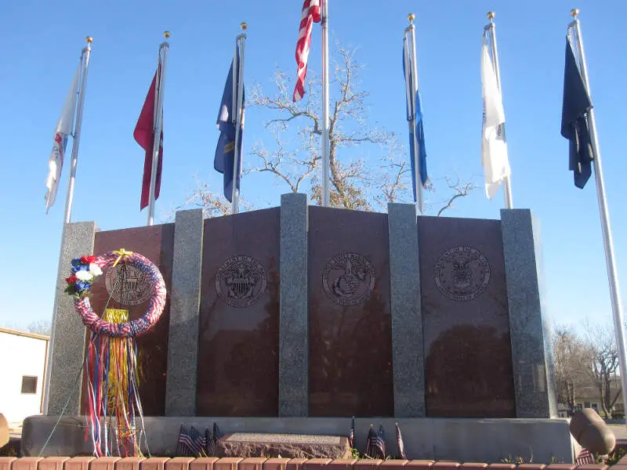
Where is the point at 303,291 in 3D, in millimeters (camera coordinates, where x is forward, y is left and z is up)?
(10031, 162, -924)

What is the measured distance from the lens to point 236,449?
326 inches

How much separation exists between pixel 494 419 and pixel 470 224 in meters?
3.13

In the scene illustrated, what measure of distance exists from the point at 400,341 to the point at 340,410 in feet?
4.80

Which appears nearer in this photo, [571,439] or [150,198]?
[571,439]

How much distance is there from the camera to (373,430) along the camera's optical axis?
9055mm

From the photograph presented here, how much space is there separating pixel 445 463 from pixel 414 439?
4.87m

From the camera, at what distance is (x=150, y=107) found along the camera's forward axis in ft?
44.3

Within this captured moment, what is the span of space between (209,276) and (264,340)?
151cm

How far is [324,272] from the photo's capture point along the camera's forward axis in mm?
10195

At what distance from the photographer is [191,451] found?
30.3ft

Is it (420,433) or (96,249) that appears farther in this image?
(96,249)

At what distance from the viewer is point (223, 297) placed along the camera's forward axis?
1043 centimetres

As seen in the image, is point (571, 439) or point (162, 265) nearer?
point (571, 439)

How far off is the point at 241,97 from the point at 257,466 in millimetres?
10044

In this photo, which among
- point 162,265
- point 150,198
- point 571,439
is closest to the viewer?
point 571,439

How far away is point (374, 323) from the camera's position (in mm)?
9906

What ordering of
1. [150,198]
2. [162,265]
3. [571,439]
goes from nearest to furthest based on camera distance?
[571,439]
[162,265]
[150,198]

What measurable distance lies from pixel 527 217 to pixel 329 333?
12.4 ft

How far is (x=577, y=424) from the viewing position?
8062 millimetres

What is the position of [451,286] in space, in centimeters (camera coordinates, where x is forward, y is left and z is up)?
(995, -225, -84)

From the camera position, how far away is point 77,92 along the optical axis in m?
13.5

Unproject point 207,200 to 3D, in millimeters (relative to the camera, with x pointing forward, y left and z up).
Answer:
(25656, 4480, 1438)
